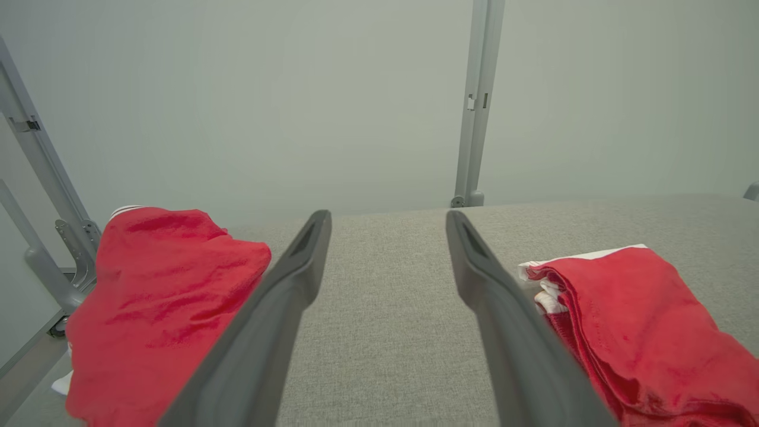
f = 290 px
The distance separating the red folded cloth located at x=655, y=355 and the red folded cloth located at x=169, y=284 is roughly 397 mm.
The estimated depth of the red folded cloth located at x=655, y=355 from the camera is 200 mm.
